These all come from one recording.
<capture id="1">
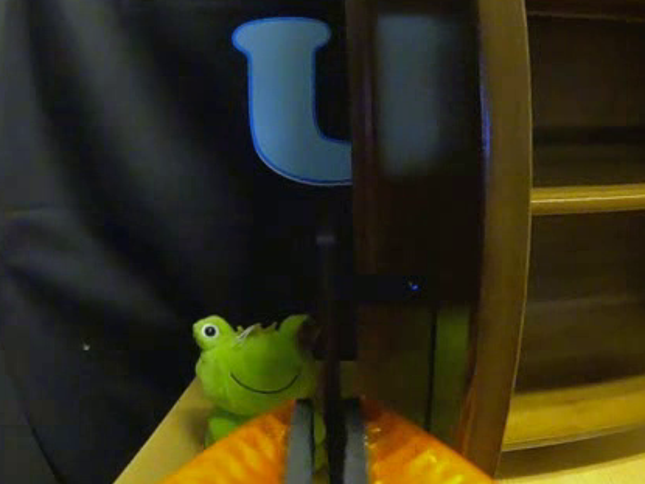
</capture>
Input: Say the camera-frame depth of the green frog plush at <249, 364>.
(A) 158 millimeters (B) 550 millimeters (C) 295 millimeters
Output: (B) 550 millimeters
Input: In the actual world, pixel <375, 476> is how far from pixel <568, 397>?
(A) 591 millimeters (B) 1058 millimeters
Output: (A) 591 millimeters
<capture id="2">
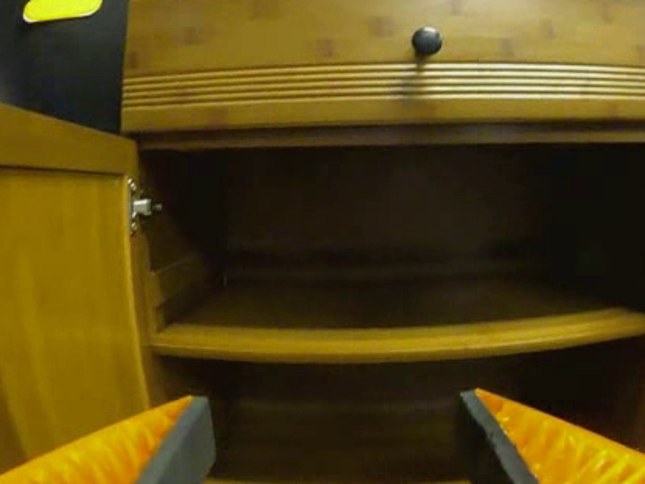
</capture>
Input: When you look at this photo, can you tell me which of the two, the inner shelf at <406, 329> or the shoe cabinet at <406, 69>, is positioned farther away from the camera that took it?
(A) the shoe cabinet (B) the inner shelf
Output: (B) the inner shelf
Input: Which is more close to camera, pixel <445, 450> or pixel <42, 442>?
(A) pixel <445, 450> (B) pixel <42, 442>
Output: (B) pixel <42, 442>
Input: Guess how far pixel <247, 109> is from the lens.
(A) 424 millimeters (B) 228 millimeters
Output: (A) 424 millimeters
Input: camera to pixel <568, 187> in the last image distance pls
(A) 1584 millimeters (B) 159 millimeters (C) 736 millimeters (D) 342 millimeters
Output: (C) 736 millimeters
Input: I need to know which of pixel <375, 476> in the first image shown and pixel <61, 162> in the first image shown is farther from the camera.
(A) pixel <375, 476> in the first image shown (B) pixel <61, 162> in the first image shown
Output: (B) pixel <61, 162> in the first image shown
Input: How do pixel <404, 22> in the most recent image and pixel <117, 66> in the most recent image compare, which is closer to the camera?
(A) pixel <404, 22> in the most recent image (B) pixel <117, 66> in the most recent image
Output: (A) pixel <404, 22> in the most recent image
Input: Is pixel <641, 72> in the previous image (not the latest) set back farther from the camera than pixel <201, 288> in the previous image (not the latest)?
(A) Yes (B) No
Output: (B) No
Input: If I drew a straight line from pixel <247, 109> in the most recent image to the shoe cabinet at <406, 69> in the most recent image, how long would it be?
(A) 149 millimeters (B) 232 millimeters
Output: (A) 149 millimeters
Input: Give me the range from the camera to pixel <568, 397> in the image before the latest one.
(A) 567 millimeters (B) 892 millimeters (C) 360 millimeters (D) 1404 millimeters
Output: (A) 567 millimeters
